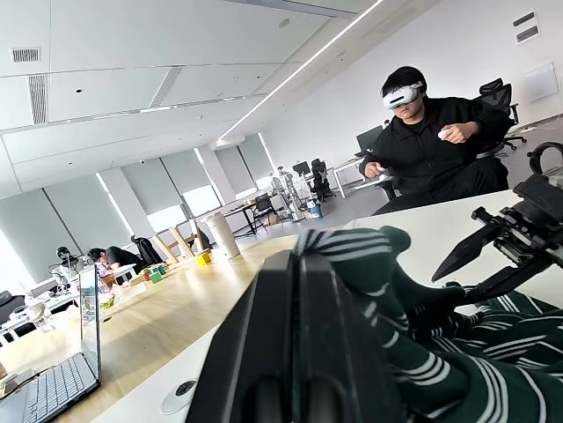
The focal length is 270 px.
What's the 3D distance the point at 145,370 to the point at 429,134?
134.9 cm.
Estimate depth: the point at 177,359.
44.0 cm.
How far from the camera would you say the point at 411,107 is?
116.1 cm.
